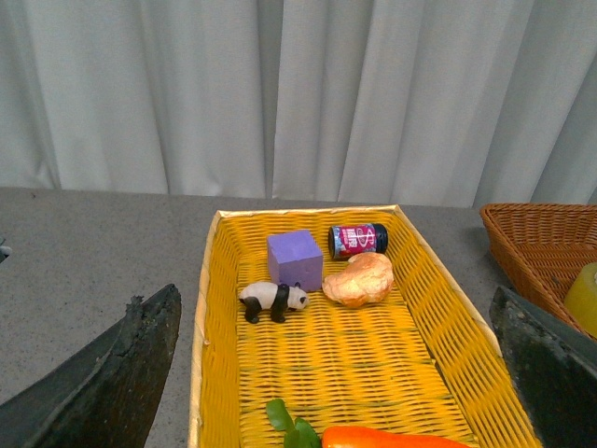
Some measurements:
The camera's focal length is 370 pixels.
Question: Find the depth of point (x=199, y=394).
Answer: about 29.3 cm

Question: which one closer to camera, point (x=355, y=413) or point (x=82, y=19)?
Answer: point (x=355, y=413)

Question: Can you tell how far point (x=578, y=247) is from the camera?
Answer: about 61.3 cm

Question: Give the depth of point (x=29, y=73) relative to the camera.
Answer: about 60.4 cm

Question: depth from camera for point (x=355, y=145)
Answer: about 64.1 cm

